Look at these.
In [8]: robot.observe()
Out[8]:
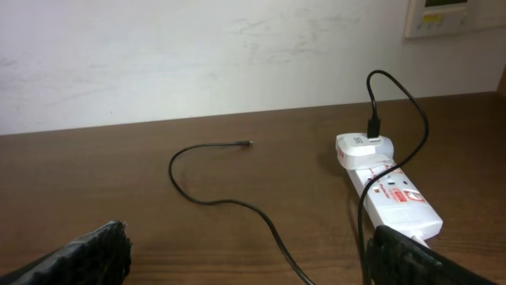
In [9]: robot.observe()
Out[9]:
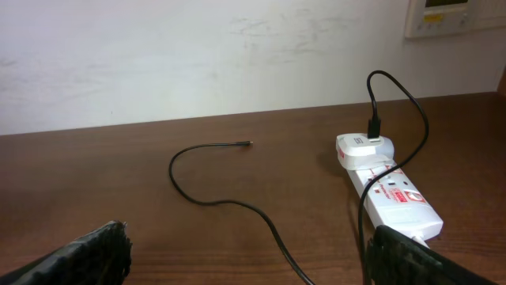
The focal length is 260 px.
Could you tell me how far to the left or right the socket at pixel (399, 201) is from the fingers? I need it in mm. 170 mm to the right
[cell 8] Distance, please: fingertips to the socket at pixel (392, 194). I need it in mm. 270 mm
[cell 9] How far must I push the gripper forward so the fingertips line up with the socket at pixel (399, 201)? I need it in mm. 168 mm
